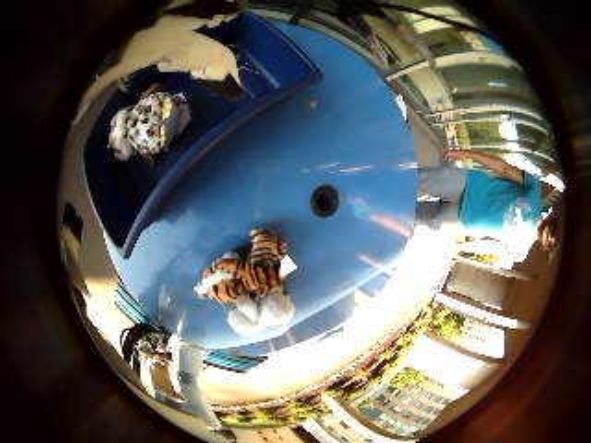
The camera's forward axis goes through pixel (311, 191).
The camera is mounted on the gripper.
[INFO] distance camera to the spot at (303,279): 12.1 inches
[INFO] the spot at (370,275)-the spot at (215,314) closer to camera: the spot at (215,314)
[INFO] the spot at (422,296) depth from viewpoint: 118.1 inches
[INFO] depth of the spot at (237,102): 7.8 inches
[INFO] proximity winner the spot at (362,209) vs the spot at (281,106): the spot at (281,106)
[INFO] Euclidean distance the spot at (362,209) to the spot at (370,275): 10.2 inches
